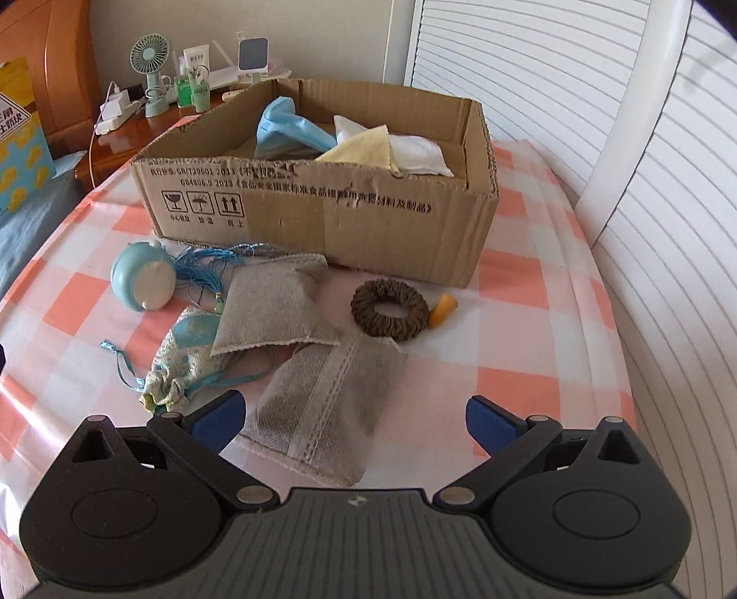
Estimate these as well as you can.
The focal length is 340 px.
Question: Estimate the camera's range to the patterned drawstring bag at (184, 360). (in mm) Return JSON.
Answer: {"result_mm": 165}

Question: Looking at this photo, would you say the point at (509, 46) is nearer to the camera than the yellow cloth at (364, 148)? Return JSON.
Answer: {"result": false}

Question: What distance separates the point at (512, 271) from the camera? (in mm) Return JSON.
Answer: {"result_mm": 248}

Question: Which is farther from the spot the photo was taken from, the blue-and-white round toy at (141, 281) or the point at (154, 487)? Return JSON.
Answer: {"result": "blue-and-white round toy at (141, 281)"}

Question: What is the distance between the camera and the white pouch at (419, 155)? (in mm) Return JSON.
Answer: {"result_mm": 304}

